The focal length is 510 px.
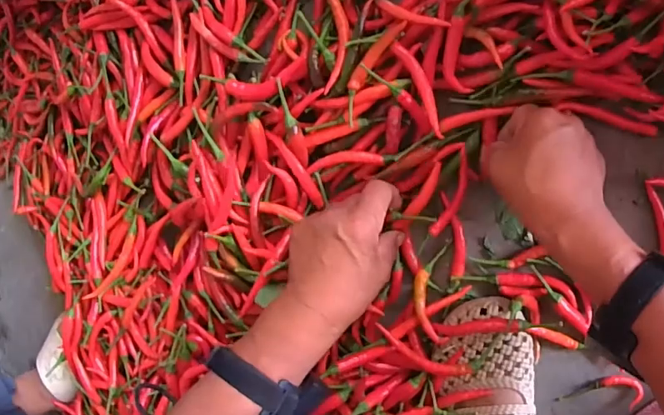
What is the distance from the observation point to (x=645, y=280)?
261mm

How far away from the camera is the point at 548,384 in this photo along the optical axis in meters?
0.444

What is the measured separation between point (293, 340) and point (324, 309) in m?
0.034

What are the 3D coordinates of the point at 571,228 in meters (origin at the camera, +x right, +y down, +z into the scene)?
(0.150, 0.013, 0.299)

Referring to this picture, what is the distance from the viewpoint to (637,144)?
36.9 cm

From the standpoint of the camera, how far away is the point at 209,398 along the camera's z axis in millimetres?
342

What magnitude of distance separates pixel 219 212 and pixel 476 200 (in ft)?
0.740

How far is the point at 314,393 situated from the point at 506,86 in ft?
0.980

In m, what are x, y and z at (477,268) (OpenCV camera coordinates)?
(0.128, 0.055, 0.440)

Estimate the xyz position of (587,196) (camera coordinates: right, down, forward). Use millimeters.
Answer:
(165, -8, 304)

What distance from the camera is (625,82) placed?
0.339 m

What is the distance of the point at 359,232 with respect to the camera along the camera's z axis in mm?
380

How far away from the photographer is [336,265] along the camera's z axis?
0.380 m

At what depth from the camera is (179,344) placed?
0.478 metres

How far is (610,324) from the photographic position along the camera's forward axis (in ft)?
0.916
